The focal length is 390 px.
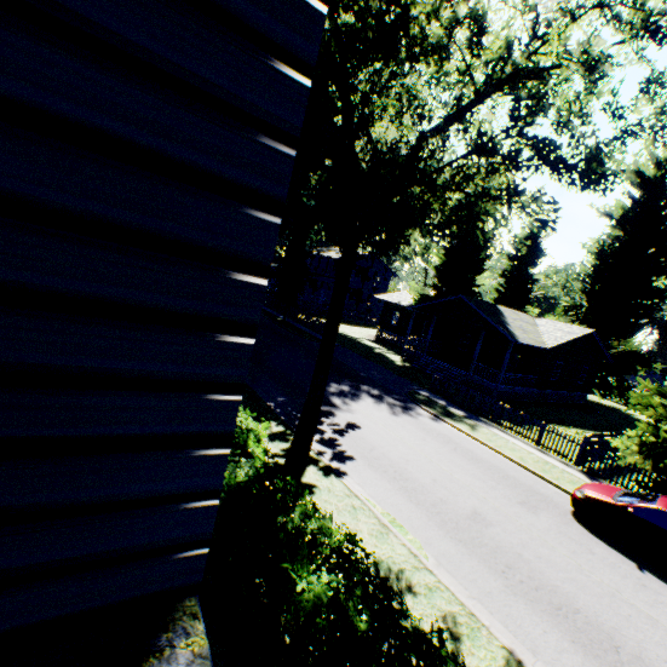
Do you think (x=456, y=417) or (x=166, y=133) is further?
(x=456, y=417)

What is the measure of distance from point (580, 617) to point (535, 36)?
504 inches

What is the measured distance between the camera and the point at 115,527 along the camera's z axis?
3.34ft

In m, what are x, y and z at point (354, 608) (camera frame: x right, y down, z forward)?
(0.24, 3.10, 4.24)

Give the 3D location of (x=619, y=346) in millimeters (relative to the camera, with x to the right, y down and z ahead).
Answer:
(28789, 1387, 37448)

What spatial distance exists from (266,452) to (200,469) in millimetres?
6634

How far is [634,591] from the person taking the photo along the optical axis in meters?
8.94

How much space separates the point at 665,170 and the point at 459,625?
44.1 meters

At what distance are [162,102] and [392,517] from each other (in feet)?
34.6

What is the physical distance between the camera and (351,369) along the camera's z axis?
2511 cm

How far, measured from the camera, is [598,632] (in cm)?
737

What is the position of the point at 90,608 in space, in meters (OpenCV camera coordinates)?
(-0.64, 0.73, 1.04)

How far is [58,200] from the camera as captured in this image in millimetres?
800

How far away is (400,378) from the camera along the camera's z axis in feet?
86.1

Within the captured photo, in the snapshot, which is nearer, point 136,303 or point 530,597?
point 136,303

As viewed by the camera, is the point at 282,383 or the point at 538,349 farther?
the point at 538,349

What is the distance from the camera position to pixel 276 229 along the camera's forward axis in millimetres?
1042

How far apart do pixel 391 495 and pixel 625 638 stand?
573 centimetres

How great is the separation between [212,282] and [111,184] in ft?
0.93

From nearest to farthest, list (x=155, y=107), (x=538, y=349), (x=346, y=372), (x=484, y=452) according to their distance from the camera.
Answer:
(x=155, y=107)
(x=484, y=452)
(x=346, y=372)
(x=538, y=349)

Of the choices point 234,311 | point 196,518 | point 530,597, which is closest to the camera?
point 234,311

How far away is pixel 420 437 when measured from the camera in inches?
627

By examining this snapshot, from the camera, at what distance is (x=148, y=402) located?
98 centimetres
